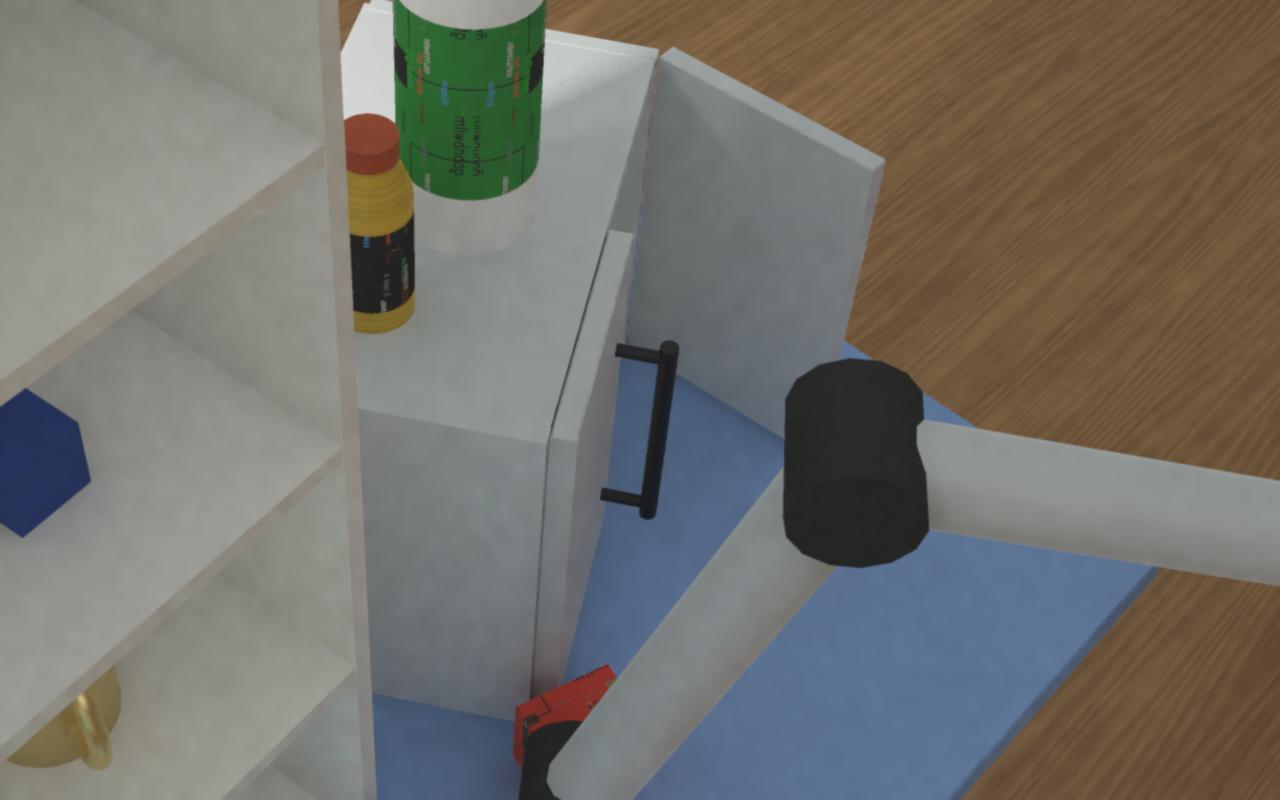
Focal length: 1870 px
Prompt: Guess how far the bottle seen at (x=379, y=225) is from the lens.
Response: about 35.6 inches

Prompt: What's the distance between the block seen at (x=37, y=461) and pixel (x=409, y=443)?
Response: about 9.4 inches

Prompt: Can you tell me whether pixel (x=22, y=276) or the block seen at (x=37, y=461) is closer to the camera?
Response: pixel (x=22, y=276)

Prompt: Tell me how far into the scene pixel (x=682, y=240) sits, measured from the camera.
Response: about 47.9 inches

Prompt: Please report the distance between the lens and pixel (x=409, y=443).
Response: about 36.9 inches

